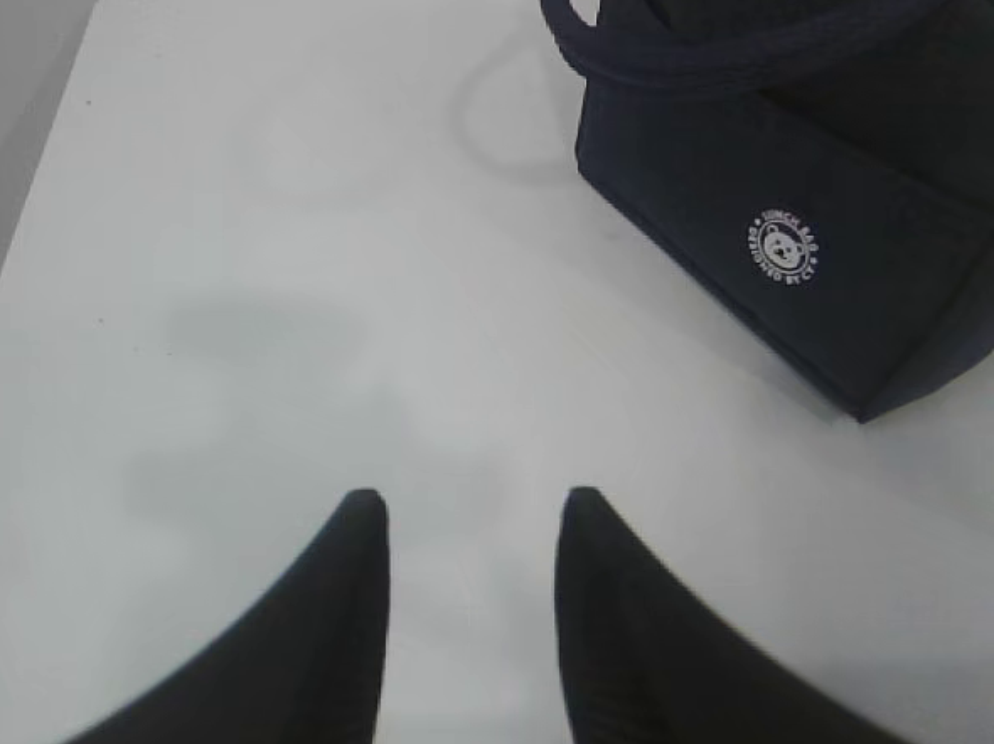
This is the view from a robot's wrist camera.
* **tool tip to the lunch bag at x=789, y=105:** 0.260 m.
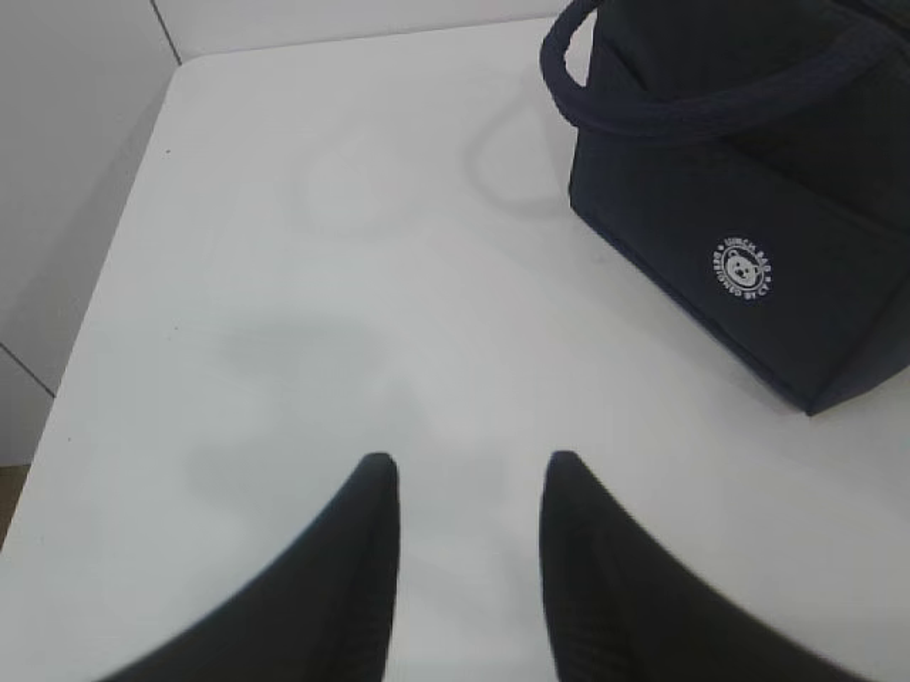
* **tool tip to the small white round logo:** 0.284 m.
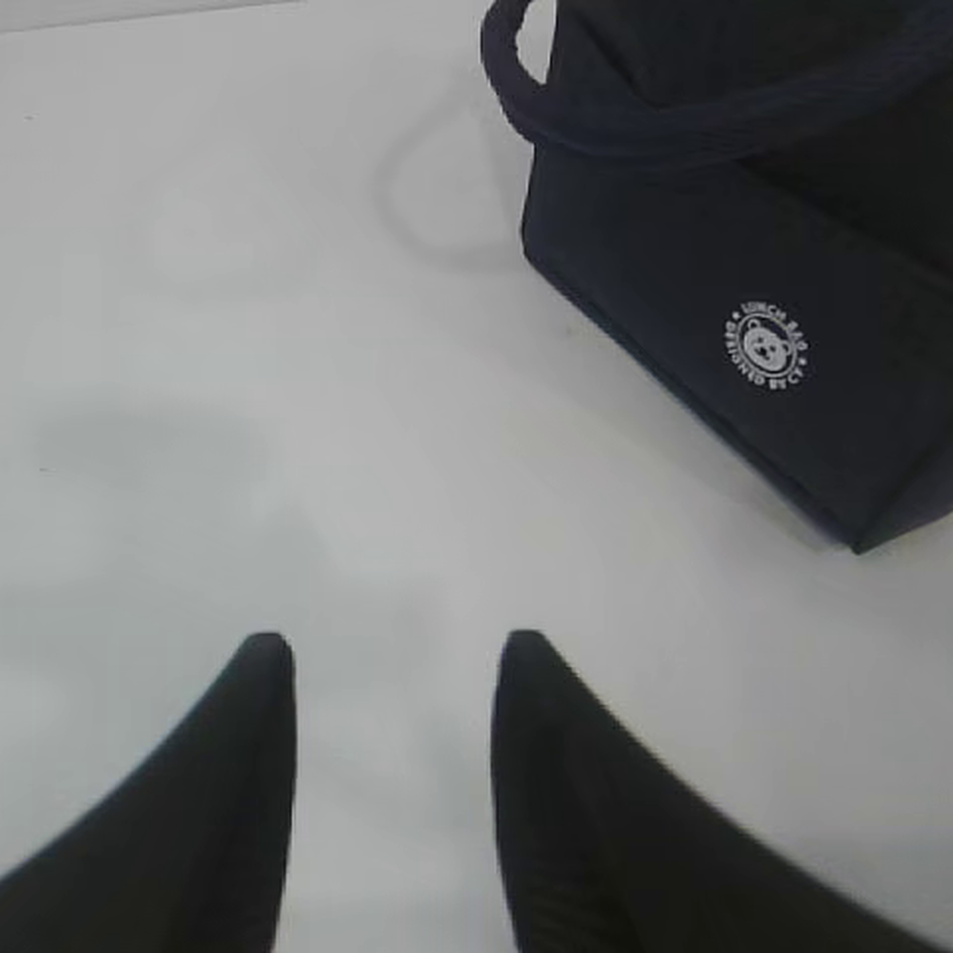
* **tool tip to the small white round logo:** 0.281 m.
